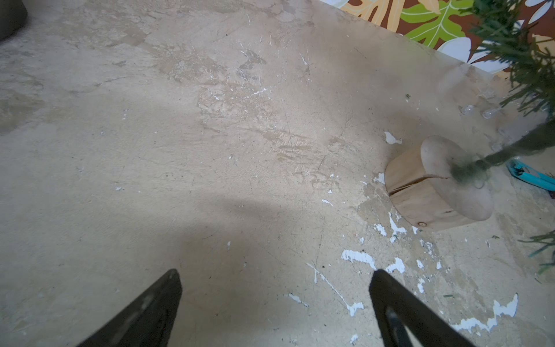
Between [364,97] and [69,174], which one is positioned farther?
[364,97]

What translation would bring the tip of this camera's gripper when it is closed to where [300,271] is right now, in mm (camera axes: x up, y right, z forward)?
(-30, 21, 71)

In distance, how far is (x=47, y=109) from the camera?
163 mm

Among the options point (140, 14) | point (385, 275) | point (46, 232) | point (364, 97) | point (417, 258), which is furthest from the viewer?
point (364, 97)

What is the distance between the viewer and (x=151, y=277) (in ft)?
0.45

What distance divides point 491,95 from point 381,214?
52.0 cm

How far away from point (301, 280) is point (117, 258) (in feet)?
0.45

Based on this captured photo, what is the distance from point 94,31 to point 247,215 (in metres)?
0.25

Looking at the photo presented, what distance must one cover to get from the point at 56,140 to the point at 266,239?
185mm

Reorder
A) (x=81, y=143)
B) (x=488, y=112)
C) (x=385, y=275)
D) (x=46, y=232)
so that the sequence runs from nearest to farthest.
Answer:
(x=385, y=275) < (x=46, y=232) < (x=81, y=143) < (x=488, y=112)

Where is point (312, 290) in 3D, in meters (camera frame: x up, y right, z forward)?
(-0.093, 0.030, 0.163)

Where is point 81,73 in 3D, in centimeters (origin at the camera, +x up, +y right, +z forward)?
(8.9, -18.7, 18.6)

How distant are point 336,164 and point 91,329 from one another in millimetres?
235

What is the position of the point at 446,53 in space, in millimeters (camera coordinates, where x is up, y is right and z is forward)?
(295, 456, 519)

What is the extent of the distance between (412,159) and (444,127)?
0.20 m

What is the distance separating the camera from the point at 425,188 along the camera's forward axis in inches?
7.57

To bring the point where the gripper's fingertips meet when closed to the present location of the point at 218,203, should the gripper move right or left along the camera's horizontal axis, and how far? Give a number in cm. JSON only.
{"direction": "left", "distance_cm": 5.1}

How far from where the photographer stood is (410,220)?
220 millimetres

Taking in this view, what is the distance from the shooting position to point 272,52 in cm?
28.7

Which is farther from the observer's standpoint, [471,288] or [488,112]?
[488,112]

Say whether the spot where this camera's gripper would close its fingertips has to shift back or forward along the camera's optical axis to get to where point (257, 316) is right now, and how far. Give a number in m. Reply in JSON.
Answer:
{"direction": "forward", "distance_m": 0.049}

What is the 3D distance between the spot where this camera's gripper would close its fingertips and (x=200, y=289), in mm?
77

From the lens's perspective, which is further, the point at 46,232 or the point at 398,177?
the point at 398,177

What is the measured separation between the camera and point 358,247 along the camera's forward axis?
192 mm

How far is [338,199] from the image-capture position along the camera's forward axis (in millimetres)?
210

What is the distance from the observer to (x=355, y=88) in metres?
0.31

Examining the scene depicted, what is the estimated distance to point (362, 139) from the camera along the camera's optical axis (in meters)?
0.26
